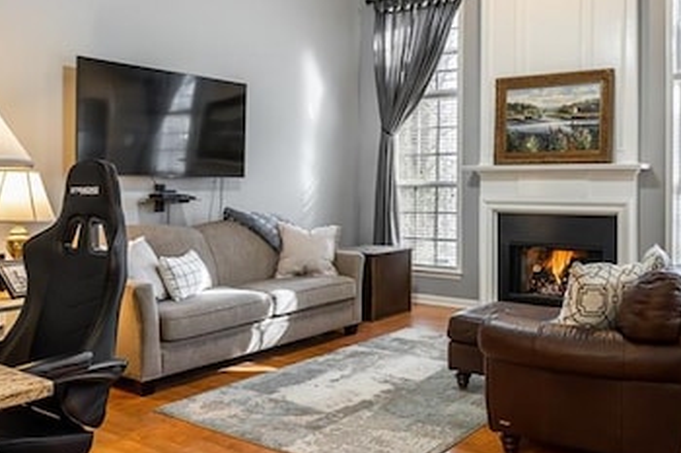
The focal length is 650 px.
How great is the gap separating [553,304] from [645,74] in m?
2.17

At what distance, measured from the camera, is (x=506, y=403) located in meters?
2.88

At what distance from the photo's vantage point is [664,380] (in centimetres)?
241

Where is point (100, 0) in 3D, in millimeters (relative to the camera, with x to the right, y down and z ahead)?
(-1704, -1646, 4984)

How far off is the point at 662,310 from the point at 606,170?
3106 mm

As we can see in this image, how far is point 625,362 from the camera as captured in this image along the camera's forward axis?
2.47m

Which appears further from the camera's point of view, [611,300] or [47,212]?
[47,212]

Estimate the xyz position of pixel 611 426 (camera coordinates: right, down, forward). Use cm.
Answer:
(112, 83, 258)

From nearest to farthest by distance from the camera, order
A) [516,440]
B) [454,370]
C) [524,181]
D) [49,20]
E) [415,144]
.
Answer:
[516,440], [454,370], [49,20], [524,181], [415,144]

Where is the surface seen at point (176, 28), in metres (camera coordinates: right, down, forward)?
(-1.30, -1.61, 5.47)

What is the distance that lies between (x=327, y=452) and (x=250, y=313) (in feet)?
5.49

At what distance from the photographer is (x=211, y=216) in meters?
5.81

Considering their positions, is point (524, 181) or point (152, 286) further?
point (524, 181)

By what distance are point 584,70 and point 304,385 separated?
3476 millimetres

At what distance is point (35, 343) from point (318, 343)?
3033 millimetres

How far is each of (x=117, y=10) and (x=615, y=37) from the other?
13.0 ft

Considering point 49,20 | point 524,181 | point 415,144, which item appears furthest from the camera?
point 415,144

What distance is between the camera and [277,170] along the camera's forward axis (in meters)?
6.33

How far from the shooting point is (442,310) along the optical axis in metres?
6.36

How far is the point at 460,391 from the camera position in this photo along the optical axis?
3.86 m

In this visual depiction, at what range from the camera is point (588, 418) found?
2639mm

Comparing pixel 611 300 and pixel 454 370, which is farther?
pixel 454 370

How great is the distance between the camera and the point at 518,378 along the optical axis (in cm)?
282
